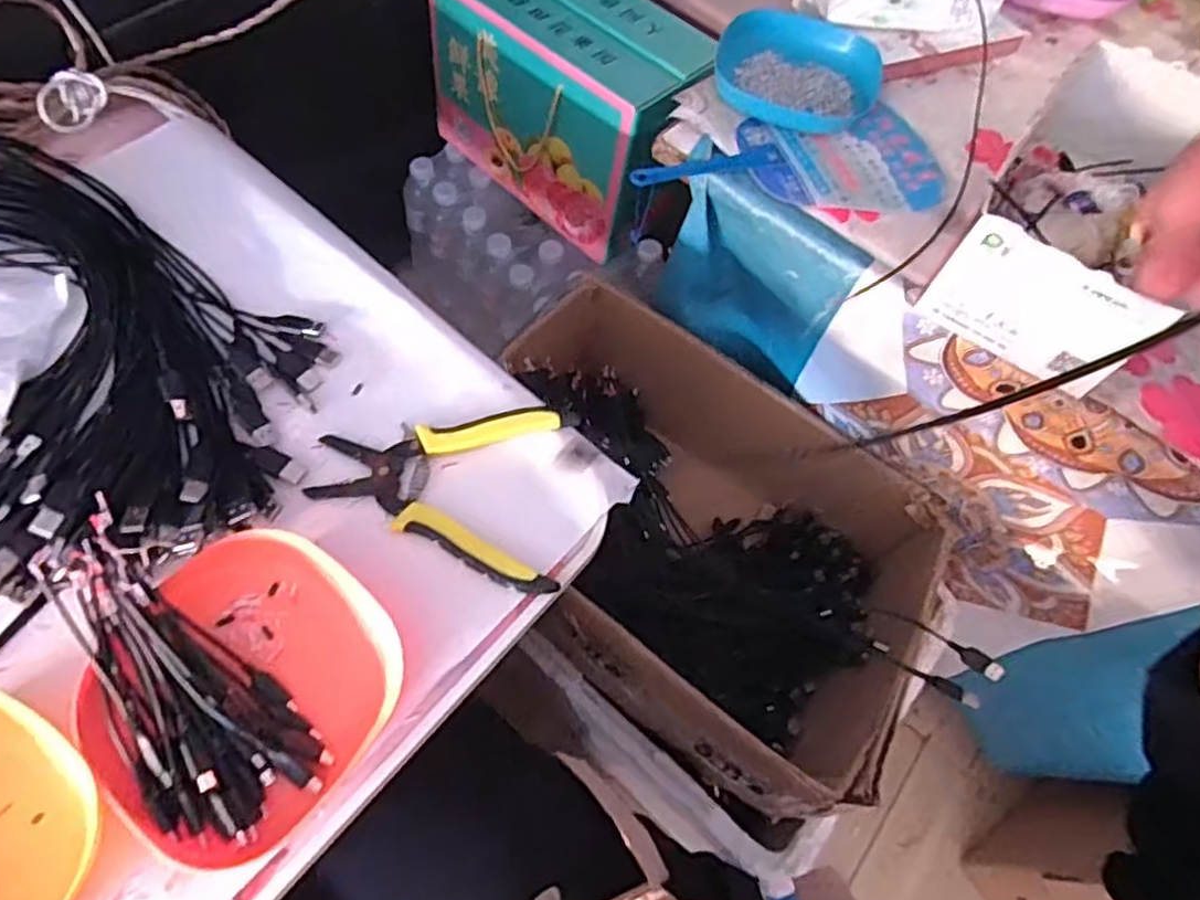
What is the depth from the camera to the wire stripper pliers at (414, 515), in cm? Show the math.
Edges: (321, 438), (559, 588)
Physical size parallel to the image plane ~ 17.4 cm
Size in pixels = sqrt((559 - 321)**2 + (588 - 438)**2) = 281 px
Focal length ~ 730 px
Distance from the camera = focal length * physical size / size in pixels = 730 * 17.4 / 281 = 45.2 cm
